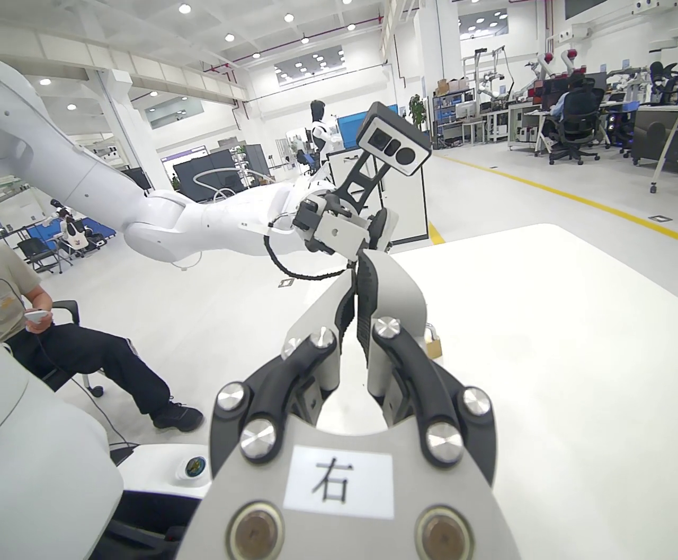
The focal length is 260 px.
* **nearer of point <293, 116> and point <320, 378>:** Point <320, 378>.
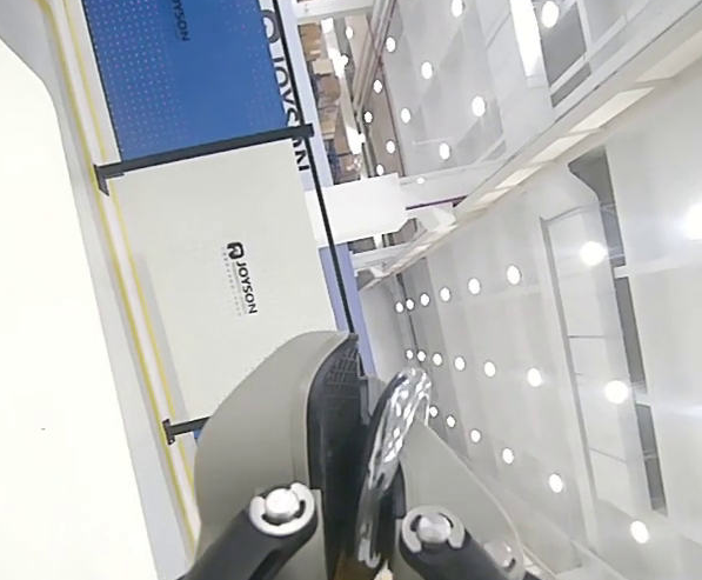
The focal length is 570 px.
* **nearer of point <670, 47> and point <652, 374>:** Point <670, 47>.
